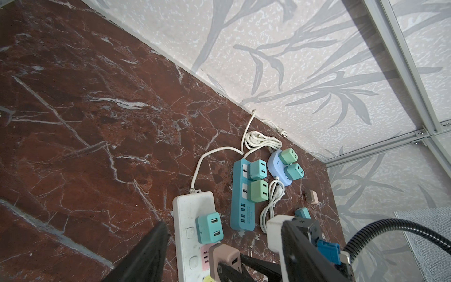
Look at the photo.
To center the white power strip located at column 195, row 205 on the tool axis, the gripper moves 54 millimeters left and 151 millimeters down.
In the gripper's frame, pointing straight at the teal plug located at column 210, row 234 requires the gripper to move down.
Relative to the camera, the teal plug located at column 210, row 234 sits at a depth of 252 millimeters.
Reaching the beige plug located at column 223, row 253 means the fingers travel 1 millimeter left, 151 millimeters down and 75 millimeters forward.
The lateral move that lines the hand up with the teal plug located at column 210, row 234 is 21 millimeters left.
